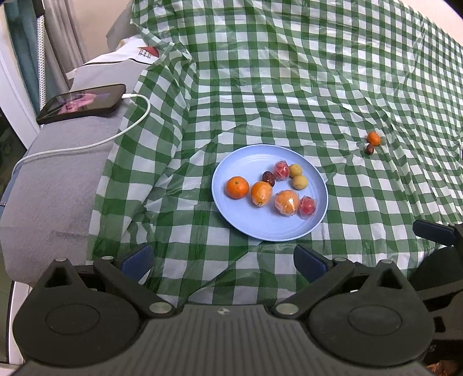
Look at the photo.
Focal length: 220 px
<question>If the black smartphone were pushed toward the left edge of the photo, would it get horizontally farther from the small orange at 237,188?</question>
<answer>yes</answer>
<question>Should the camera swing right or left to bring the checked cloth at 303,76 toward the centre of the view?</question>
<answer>right</answer>
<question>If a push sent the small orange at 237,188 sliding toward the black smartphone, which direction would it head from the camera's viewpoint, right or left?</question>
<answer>left</answer>
